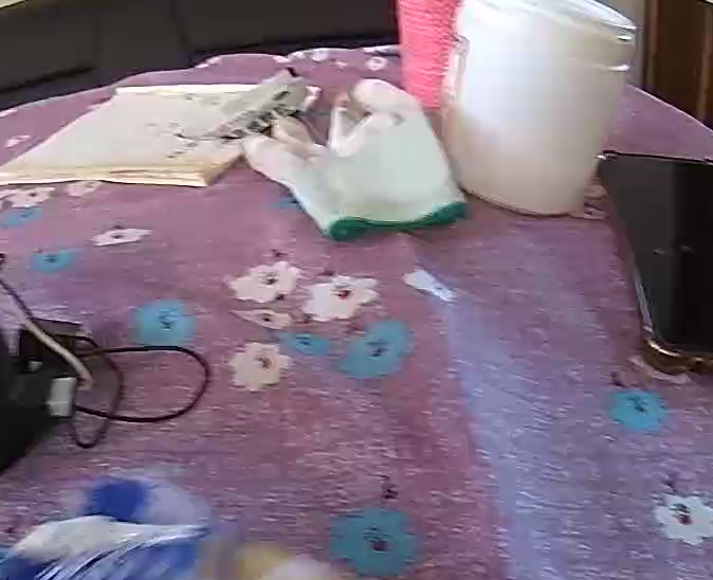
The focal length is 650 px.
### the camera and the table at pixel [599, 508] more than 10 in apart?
No.

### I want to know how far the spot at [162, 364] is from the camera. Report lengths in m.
Somewhere near 0.220 m.

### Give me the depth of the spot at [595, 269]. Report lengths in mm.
It's roughly 272 mm from the lens.

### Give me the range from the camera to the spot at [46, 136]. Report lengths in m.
Its depth is about 0.495 m.

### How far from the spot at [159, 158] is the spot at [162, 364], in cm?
I'd say 21.9 cm.

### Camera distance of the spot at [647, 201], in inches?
About 11.6 in from the camera.

